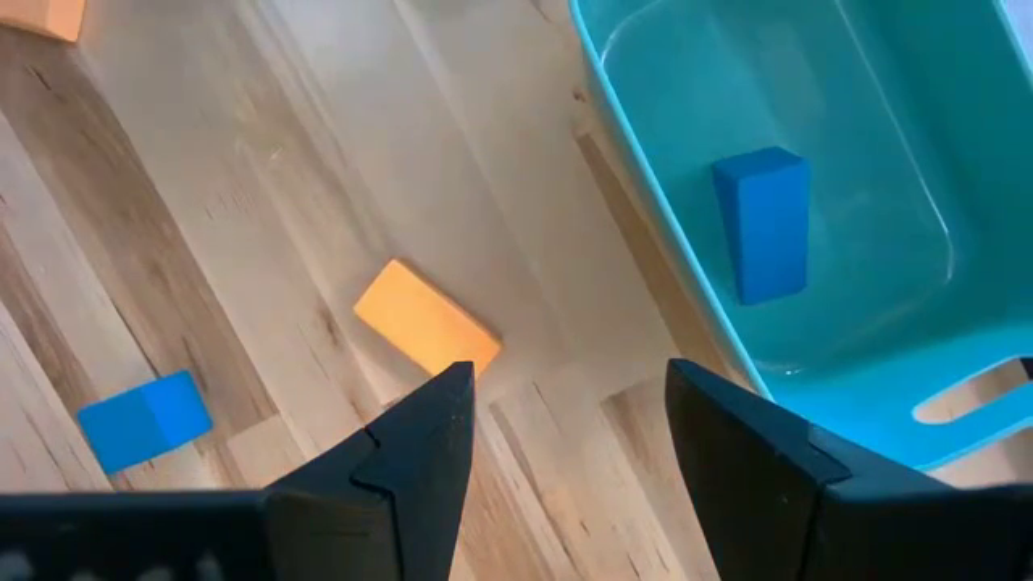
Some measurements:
Input: Ignore everything else; how wide is the blue block?
Output: 1.2 inches
